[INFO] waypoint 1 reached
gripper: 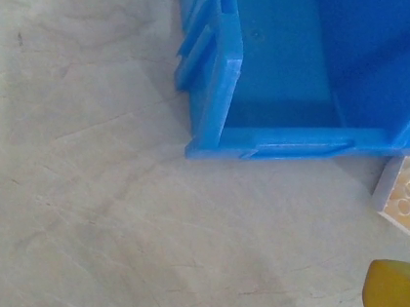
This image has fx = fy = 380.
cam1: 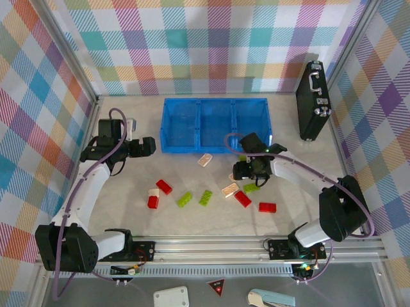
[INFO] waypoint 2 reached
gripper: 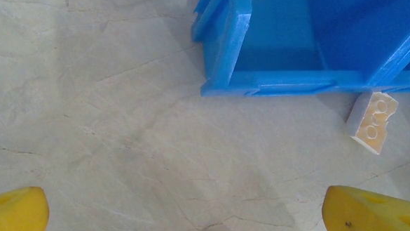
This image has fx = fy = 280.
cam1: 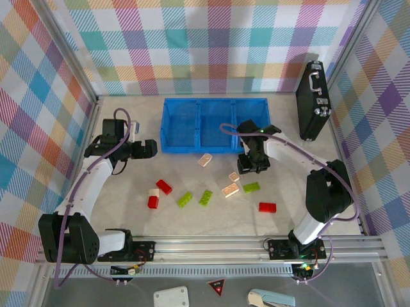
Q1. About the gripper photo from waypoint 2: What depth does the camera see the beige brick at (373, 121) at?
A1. 0.276 m

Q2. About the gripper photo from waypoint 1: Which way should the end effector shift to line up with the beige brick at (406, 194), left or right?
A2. right

